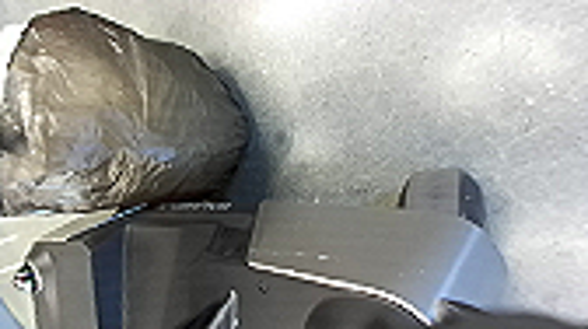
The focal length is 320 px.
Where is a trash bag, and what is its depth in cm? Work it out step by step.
Pixel: (124, 124)
Endpoints: (118, 27), (126, 206)
Size in pixels = sqrt((126 - 118)^2 + (206 - 27)^2) = 179 px
Physical size ≈ 22.5 cm
Depth = focal length * physical size / size in pixels = 320 * 22.5 / 179 = 40.2 cm
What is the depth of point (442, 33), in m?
0.384
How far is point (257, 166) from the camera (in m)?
0.573
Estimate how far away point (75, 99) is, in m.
0.354
